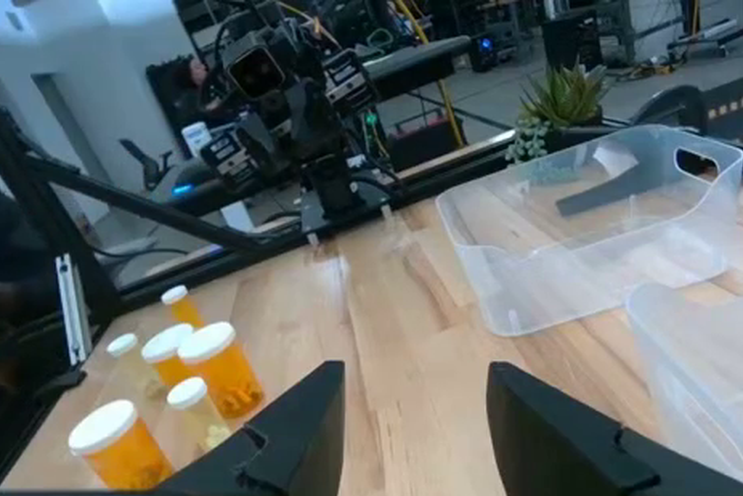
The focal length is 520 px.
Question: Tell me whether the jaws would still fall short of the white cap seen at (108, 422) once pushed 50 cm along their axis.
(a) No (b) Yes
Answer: a

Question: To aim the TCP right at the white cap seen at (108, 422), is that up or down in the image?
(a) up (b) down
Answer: b

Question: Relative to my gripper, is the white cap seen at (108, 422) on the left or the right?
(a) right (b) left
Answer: b

